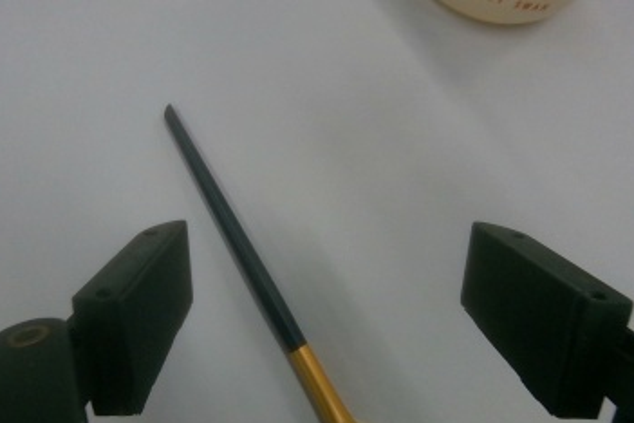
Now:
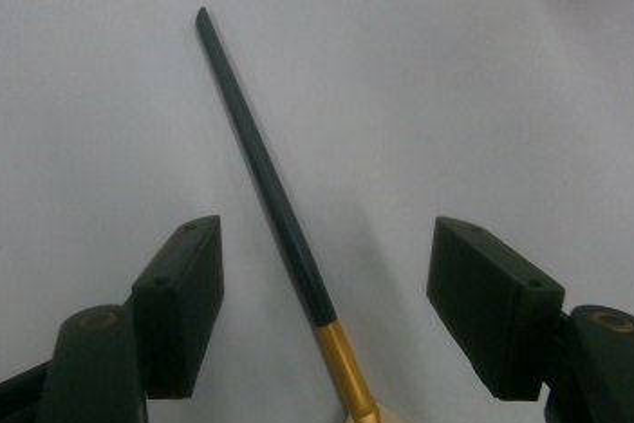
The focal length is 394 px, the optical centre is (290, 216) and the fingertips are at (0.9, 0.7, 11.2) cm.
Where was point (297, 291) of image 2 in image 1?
[264, 317]
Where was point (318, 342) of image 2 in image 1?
[292, 366]
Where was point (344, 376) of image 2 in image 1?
[320, 397]
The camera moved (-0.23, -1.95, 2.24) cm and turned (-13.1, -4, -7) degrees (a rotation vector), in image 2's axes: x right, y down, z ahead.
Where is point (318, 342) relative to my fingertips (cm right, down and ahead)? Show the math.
In image 1: (292, 366)
Lens distortion: small
With the camera's turn undone = (292, 366) rotated by (13.1, 4, 7) degrees = (307, 271)
Disparity in y = 271 - 342 = -71 px
Pixels from centre = 271 - 216 = 55 px
Depth = (focal length * move down - pixels from centre * move ahead) / disparity = (394 * (-1.95) - 55 * 2.24) / (-71) = (-768.3 - 123.2) / (-71) = -891.5 / (-71) = 12.6 cm
Right of the camera = (x - centre x) * depth / focal length = (318 - 290) * 12.6 / 394 = 0.9 cm
Down from the camera = (y - centre y) * depth / focal length = (342 - 216) * 12.6 / 394 = 4.0 cm
Offset = (right, down, depth) - fingertips = (0.9, 4.0, 12.6) - (0.9, 0.7, 11.2) = (0.0, 3.3, 1.4) cm
Would the fingertips close on that exact spot? no
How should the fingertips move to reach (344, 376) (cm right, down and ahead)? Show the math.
In image 1: (320, 397)
Lens distortion: small
With the camera's turn undone = (320, 397) rotated by (13.1, 4, 7) degrees = (329, 301)
Disparity in y = 301 - 376 = -75 px
Pixels from centre = 301 - 216 = 85 px
Depth = (focal length * move down - pixels from centre * move ahead) / disparity = (394 * (-1.95) - 85 * 2.24) / (-75) = (-768.3 - 190.4) / (-75) = -958.7 / (-75) = 12.8 cm
Right of the camera = (x - centre x) * depth / focal length = (344 - 290) * 12.8 / 394 = 1.8 cm
Down from the camera = (y - centre y) * depth / focal length = (376 - 216) * 12.8 / 394 = 5.2 cm
Offset = (right, down, depth) - fingertips = (1.8, 5.2, 12.8) - (0.9, 0.7, 11.2) = (0.9, 4.5, 1.6) cm
Would the fingertips close on that exact spot? no
